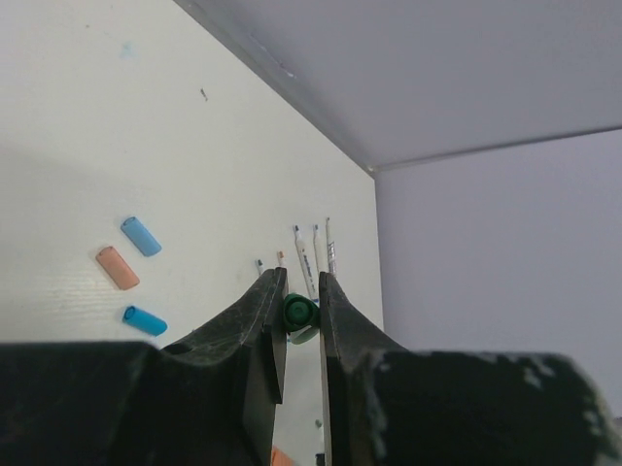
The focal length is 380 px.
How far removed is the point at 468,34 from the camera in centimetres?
46.1

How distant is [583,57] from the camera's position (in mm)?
508

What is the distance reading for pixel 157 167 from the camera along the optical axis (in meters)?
0.301

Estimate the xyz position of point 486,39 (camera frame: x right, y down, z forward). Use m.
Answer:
(0.214, -0.247, 0.470)

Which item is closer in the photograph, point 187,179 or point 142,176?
point 142,176

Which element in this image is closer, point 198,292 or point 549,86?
point 198,292

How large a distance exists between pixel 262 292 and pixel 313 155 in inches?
19.05

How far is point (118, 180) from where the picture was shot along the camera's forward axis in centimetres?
26.6

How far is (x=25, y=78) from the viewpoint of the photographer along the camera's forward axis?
0.217 m

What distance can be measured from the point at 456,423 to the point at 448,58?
0.571 meters

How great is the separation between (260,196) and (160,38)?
0.595 feet

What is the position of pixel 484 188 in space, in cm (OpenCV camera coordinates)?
(36.6, -10.3, 81.8)

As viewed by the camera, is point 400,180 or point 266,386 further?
point 400,180

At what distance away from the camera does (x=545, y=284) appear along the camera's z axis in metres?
0.742

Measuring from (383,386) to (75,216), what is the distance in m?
0.258

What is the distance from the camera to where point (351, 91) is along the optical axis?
1.947 ft

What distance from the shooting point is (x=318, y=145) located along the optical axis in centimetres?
59.8

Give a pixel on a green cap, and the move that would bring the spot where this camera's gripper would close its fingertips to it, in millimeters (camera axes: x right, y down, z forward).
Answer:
(299, 313), offset (0, 9, -26)
